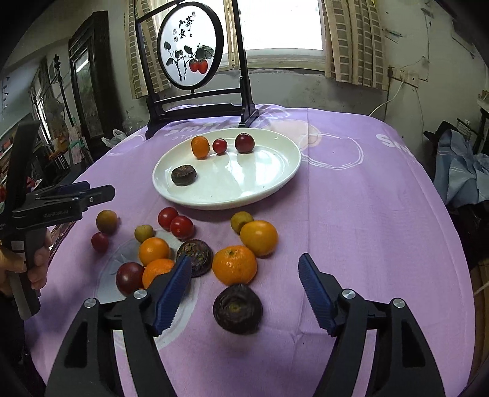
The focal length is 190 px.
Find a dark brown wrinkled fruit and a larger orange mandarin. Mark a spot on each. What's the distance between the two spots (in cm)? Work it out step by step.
Dark brown wrinkled fruit: pixel (183, 175), depth ~ 28.8 cm
Larger orange mandarin: pixel (234, 265), depth ~ 16.6 cm
Gap across the image ~ 13.8 cm
Depth gap = 28.8 - 16.6 = 12.2 cm
Distance = sqrt(gap across the image**2 + depth gap**2) = sqrt(13.8**2 + 12.2**2) = 18.4 cm
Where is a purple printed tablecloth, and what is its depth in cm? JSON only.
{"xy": [367, 220], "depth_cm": 21.1}
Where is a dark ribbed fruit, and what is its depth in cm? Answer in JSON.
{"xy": [237, 307], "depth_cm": 14.2}
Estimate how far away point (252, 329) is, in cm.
14.4
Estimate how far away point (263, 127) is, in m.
0.46
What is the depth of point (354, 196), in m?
0.24
